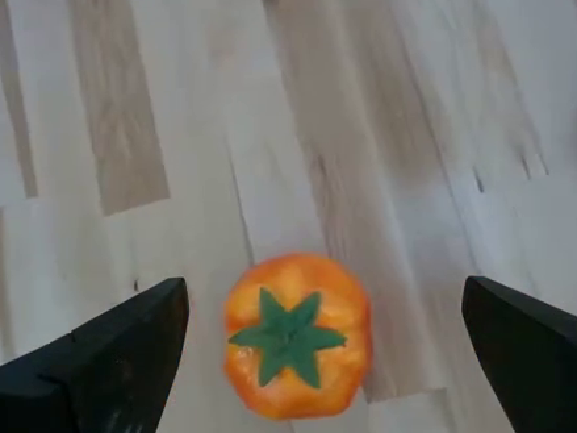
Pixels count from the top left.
(1) How far into the scene is the orange tomato seen at (295, 334), counting from the camera?
Solution: I'd say 0.187 m.
(2) please estimate depth for the point at (117, 158)
Solution: The camera is 0.277 m from the point at (117, 158).
(3) Who's closer to the camera, the point at (8, 153) or the point at (484, 73)?
Solution: The point at (484, 73) is nearer the lens.
(4) How far into the scene is the point at (551, 196), counting from the camera?
Solution: Somewhere near 0.235 m.
